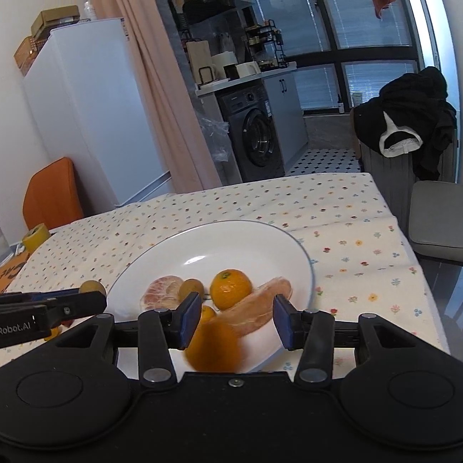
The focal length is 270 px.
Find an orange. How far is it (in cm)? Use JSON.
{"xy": [231, 285], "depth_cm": 22.5}
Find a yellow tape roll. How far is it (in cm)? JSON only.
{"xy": [39, 233], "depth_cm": 52.7}
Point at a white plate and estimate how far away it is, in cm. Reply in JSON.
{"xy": [260, 249], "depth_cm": 27.5}
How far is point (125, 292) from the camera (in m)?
0.27
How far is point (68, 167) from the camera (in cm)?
100.1
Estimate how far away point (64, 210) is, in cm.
102.6
